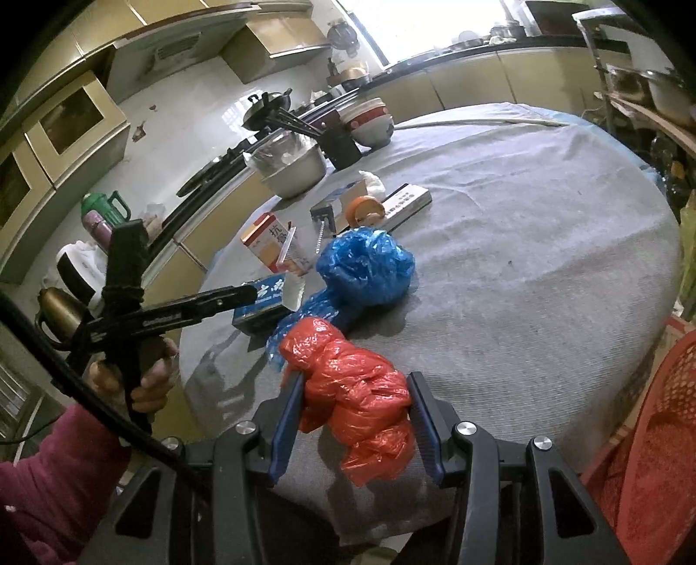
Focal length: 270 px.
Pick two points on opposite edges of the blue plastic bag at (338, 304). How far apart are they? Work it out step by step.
True span ~ 5.5 cm
Edges: (316, 266), (350, 325)
Span in the image = sqrt((350 - 316)**2 + (325 - 266)**2) = 68 px
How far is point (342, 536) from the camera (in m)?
0.118
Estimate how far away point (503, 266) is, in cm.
18.1
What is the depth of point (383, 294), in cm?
19.3
